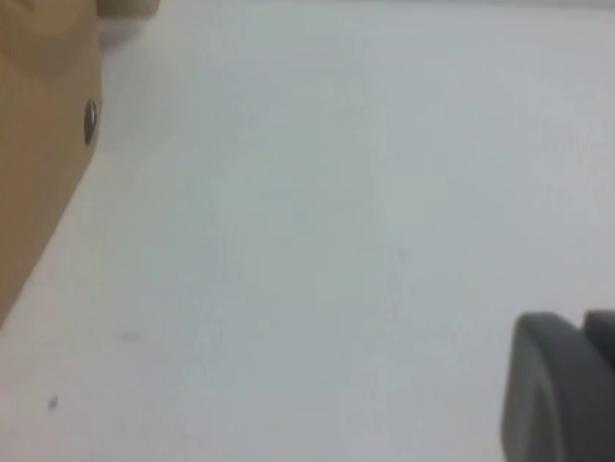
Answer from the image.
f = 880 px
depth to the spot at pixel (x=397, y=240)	391 millimetres
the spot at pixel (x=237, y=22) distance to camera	634 millimetres
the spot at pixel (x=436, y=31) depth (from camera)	633 millimetres
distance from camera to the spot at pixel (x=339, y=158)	462 millimetres
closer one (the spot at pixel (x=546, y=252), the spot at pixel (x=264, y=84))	The spot at pixel (x=546, y=252)
